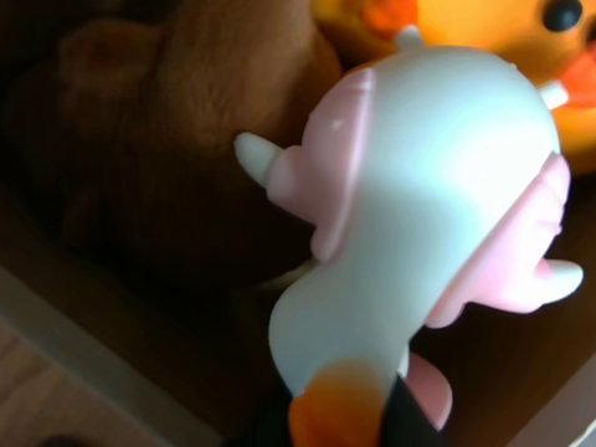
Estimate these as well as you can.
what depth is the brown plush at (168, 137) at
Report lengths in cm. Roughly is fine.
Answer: 11
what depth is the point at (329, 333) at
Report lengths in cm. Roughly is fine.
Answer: 7
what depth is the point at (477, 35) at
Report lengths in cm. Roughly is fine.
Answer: 10
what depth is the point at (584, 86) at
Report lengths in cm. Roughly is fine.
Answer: 10
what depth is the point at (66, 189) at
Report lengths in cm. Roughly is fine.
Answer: 12
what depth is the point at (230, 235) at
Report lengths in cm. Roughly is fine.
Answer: 11
